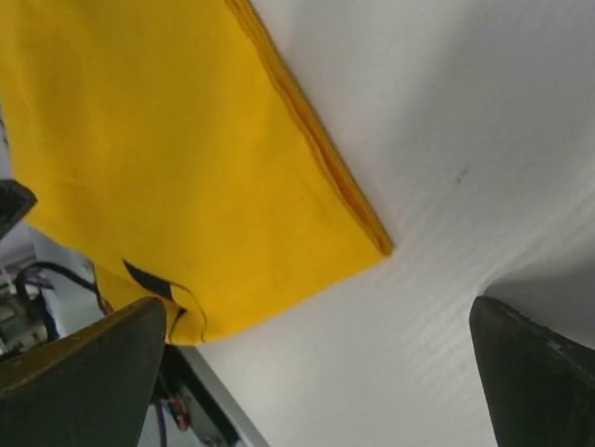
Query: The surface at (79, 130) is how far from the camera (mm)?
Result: 312 millimeters
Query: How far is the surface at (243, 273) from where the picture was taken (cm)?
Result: 24.8 centimeters
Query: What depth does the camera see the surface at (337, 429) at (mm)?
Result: 250 millimeters
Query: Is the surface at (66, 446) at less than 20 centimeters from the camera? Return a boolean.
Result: true
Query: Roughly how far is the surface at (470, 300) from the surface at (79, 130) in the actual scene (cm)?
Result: 25.5 centimeters
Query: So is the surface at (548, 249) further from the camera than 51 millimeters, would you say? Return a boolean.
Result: true
